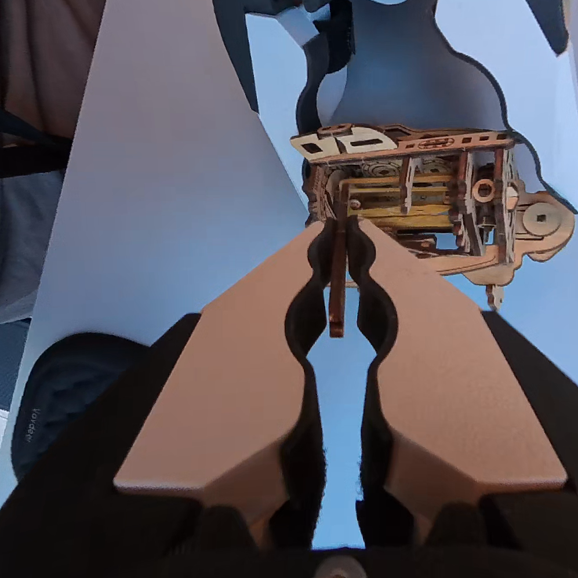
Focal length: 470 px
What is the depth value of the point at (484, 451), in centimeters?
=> The camera is 6.7 centimeters from the point at (484, 451).
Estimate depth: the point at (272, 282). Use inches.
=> It's roughly 4.1 inches from the lens.
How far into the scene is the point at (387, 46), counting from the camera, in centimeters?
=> Depth: 22.4 centimeters.
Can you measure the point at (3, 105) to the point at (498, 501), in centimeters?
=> 30.2 centimeters
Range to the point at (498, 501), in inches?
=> 2.4 inches, roughly.
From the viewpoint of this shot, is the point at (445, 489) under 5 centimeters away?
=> no
